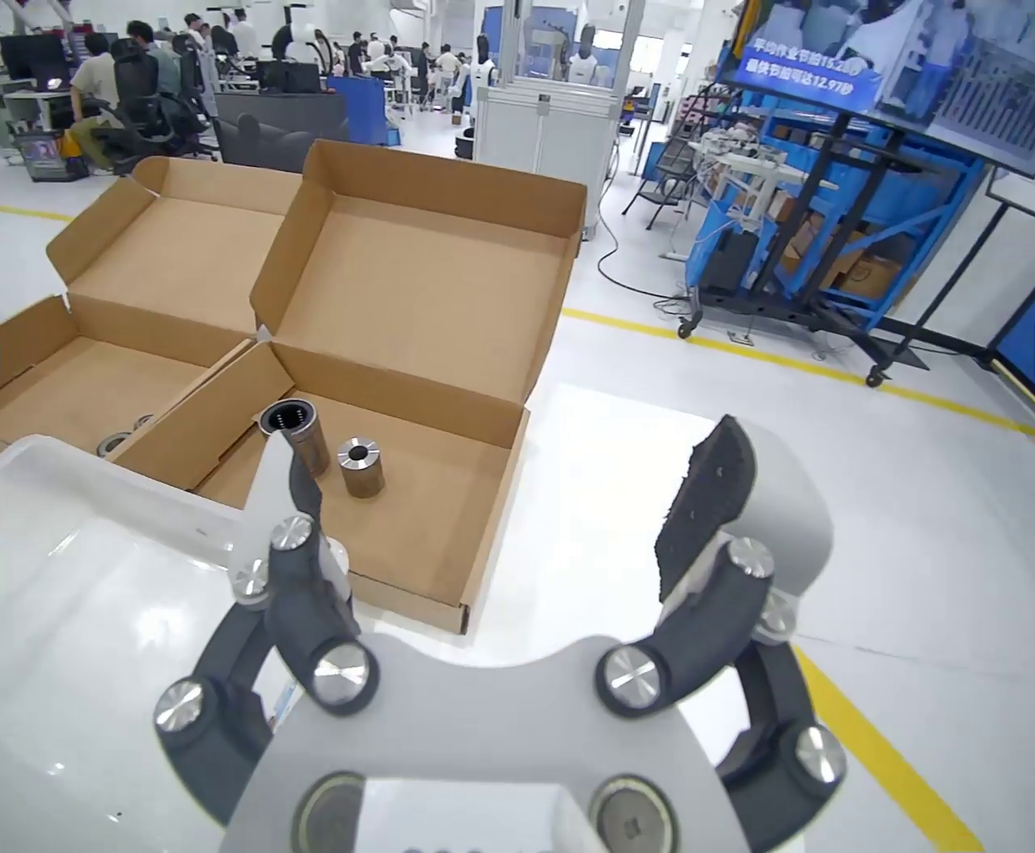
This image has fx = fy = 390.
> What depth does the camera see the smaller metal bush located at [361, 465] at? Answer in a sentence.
The depth is 35.4 centimeters.
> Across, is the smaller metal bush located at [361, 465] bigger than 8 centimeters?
no
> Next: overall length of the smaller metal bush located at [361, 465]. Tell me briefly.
Estimated 6.2 centimeters.
